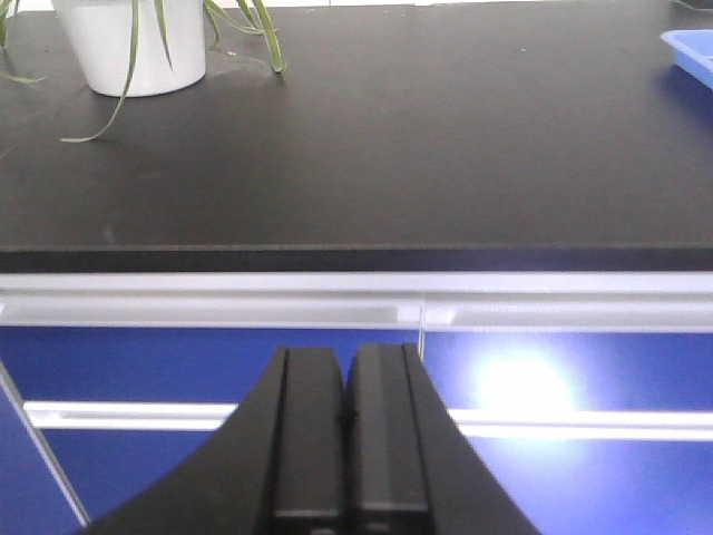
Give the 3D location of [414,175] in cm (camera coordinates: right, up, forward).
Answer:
(6.0, 5.7, 45.8)

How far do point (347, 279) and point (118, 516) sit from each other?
0.335 meters

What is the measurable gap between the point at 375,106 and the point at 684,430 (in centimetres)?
42.8

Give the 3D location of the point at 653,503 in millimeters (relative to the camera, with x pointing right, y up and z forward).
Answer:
(324, -272, 577)

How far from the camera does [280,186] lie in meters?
0.451

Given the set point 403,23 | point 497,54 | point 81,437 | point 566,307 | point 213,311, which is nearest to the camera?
point 566,307

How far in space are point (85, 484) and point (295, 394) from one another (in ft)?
2.059

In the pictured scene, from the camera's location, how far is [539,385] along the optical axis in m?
0.478

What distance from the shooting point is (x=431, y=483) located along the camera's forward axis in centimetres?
7.6

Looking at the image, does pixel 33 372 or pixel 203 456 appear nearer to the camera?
pixel 203 456

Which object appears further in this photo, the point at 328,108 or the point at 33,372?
the point at 328,108

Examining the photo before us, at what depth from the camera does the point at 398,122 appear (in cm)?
55.1

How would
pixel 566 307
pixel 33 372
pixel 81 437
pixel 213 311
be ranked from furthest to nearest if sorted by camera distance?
pixel 81 437 > pixel 33 372 > pixel 213 311 > pixel 566 307

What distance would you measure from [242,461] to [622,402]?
0.494 metres

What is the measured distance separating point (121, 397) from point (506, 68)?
1.843ft

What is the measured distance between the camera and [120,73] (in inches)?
24.25

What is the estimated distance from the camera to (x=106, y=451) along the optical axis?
22.57 inches

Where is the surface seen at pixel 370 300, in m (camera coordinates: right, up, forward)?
(0.021, -0.044, 0.424)

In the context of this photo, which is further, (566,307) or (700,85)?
(700,85)

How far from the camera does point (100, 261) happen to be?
0.397 metres

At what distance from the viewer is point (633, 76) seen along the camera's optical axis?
61.7cm

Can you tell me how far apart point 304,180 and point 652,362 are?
12.69 inches

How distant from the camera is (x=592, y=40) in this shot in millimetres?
745
